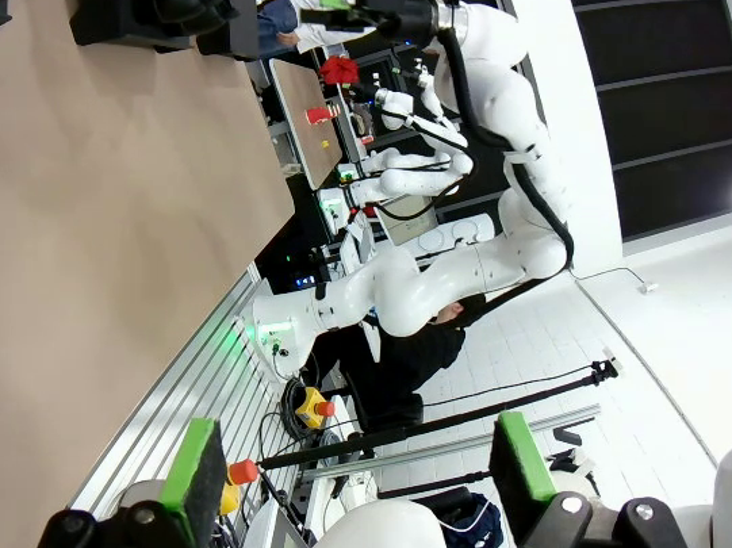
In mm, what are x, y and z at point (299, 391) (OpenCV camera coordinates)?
(-165, 292, 1187)

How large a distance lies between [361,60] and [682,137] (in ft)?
9.34

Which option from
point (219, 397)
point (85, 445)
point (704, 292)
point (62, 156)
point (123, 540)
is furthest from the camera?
point (704, 292)

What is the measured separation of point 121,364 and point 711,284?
380.3 cm

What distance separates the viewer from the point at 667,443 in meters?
2.15

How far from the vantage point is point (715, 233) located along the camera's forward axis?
3493mm

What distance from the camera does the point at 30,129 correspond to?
37.6cm

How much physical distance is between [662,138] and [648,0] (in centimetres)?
117.7

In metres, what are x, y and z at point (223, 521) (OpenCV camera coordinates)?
(-0.228, 0.395, 0.695)

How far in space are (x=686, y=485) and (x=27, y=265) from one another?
2.62 meters

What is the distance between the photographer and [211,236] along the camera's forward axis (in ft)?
2.38

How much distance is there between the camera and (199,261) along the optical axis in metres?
0.67

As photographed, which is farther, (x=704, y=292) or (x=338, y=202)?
(x=704, y=292)

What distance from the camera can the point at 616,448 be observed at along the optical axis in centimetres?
228.8

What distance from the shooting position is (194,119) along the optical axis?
0.76m

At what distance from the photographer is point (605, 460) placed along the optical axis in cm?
224.8

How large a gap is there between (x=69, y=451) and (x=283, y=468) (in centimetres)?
71.5

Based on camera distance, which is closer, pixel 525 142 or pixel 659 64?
pixel 525 142

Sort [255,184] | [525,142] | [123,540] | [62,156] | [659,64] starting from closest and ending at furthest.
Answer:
[123,540], [62,156], [525,142], [255,184], [659,64]

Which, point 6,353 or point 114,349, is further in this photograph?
point 114,349

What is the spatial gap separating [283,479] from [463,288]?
55.5 cm

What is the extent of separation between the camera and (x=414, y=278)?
101.9cm

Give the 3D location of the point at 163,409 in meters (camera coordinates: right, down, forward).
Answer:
(-0.315, 0.208, 0.697)
